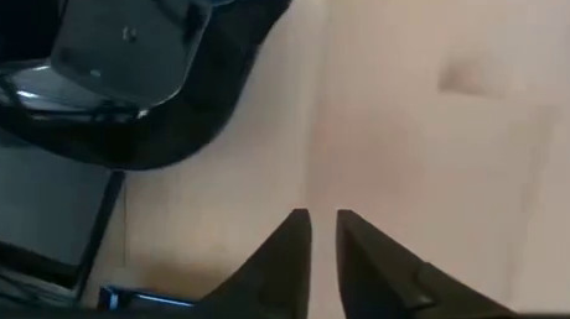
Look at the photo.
Prompt: If you faced the camera, which of your ears, right or left, would be nearer to the square plate at (16, 213)?
[A] left
[B] right
Response: B

Prompt: In photo terms, if a rope tied to the wavy-rimmed plate at (104, 57) is pulled rightwards, does the wavy-rimmed plate at (104, 57) move away from the centre or toward the centre?
[A] toward the centre
[B] away from the centre
Response: A

